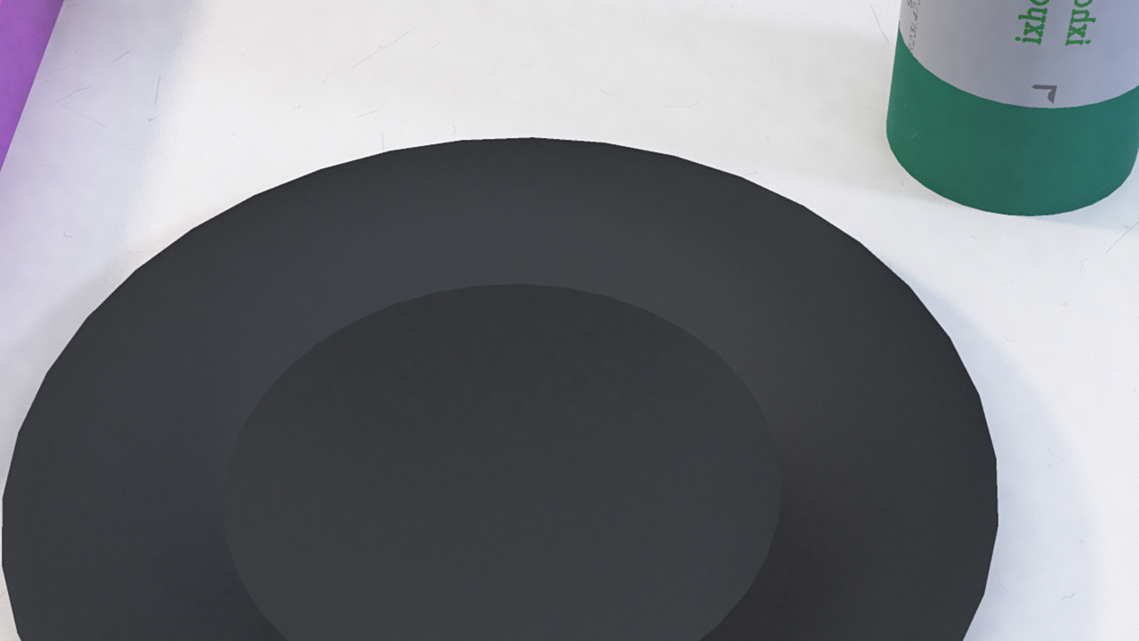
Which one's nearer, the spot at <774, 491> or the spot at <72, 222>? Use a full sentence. From the camera's viewpoint, the closer of the spot at <774, 491> and the spot at <72, 222> is the spot at <774, 491>.
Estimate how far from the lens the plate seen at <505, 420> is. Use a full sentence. Relative to the camera, the plate seen at <505, 420> sits at a depth of 48.3 cm.
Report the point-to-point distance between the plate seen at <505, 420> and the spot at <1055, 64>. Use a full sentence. The direct distance between the plate seen at <505, 420> and the spot at <1055, 64> works out to 17.9 cm.
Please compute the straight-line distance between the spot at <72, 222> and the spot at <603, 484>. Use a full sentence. The actual distance between the spot at <72, 222> and the spot at <603, 484> is close to 19.1 cm.
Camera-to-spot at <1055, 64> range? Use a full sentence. The camera's distance to the spot at <1055, 64> comes out to 50.4 cm.
